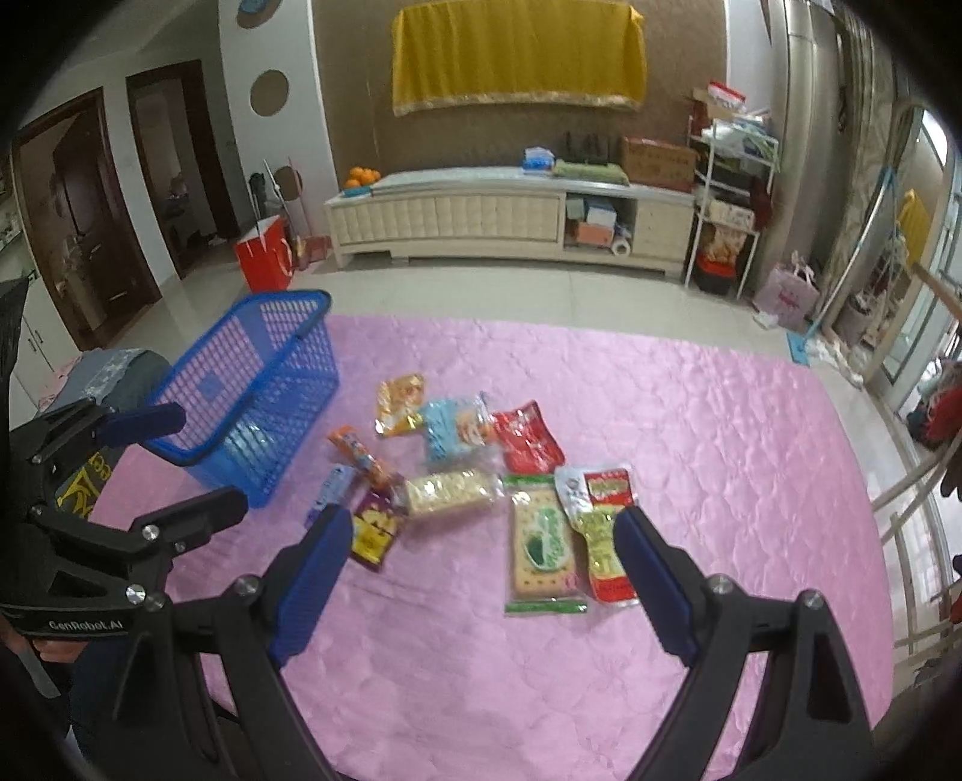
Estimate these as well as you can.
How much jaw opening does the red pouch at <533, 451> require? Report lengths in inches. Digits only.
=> 2.1
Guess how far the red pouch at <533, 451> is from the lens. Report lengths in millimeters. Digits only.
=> 382
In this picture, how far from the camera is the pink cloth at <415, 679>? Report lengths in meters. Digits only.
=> 0.236
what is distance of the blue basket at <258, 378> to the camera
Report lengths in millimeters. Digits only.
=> 306
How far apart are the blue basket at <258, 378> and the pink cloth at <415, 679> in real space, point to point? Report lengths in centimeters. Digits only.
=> 30.5
